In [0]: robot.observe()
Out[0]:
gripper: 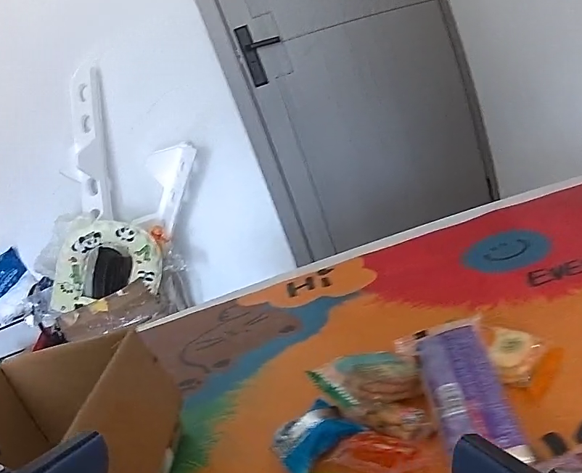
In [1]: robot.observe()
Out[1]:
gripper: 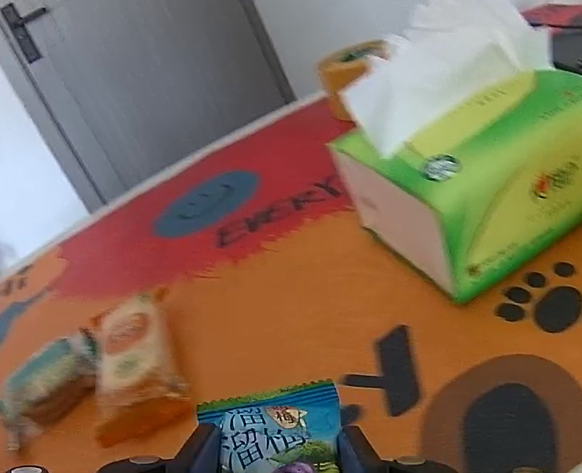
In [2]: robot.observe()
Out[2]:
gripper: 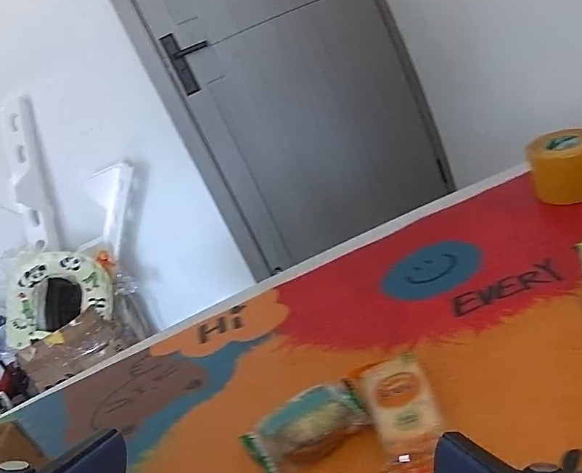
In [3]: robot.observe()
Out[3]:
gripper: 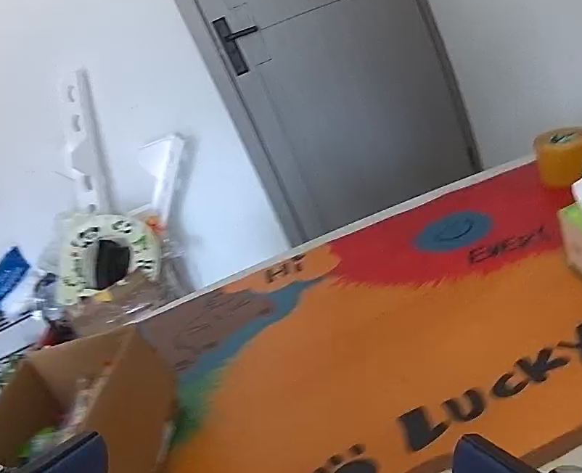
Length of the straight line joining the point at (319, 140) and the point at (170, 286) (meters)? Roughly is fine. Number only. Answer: 0.8
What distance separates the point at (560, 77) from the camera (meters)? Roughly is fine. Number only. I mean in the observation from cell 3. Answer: 1.2
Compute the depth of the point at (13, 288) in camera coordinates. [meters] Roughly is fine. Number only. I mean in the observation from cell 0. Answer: 1.9
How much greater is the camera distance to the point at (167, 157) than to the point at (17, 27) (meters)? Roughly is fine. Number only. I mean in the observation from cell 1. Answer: 0.4
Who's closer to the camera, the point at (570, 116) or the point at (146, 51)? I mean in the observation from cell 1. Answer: point at (570, 116)
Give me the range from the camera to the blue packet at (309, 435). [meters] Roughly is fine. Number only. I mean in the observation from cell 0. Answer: 0.3
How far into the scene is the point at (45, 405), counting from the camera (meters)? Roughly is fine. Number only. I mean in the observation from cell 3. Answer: 0.5
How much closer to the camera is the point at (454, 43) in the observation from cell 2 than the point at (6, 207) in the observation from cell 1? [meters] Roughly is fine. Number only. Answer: 0.3
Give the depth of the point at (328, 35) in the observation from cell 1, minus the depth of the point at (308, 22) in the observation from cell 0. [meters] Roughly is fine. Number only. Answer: -0.4
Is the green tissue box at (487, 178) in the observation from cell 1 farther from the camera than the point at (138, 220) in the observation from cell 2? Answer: Nope.
